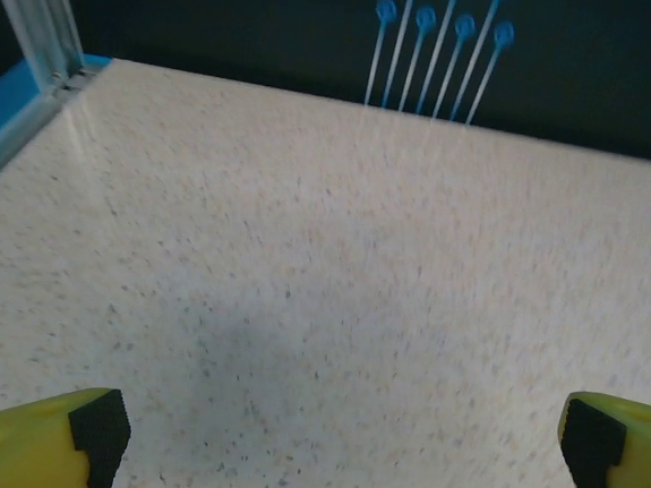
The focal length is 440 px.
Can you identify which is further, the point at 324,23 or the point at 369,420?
the point at 324,23

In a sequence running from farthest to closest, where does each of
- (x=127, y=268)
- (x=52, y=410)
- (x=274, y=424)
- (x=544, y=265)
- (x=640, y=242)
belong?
(x=640, y=242), (x=544, y=265), (x=127, y=268), (x=274, y=424), (x=52, y=410)

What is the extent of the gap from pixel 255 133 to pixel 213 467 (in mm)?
274

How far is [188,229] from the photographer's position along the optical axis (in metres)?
0.31

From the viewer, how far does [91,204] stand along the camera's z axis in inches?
12.23

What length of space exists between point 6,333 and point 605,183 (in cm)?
48.6

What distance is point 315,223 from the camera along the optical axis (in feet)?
1.07

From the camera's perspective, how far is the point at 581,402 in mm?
84

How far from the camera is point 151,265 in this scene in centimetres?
28.2

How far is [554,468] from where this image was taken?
0.23 m

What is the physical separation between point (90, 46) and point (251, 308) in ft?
1.21

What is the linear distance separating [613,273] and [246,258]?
27.8 cm

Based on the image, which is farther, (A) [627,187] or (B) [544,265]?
(A) [627,187]

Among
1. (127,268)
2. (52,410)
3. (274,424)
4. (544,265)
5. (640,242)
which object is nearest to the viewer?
(52,410)

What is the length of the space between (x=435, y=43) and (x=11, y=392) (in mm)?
421

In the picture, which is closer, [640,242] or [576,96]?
[640,242]

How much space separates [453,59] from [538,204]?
16.4cm

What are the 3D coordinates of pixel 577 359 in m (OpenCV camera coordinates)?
(0.162, 0.074, 0.276)

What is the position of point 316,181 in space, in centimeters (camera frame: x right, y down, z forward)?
(-0.7, -5.0, 35.9)

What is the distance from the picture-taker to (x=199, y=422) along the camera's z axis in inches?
8.72

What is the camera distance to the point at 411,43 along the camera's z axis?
420mm

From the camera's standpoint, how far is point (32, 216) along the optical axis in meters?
0.30

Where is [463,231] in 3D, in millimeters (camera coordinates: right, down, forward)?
(108, -10, 342)
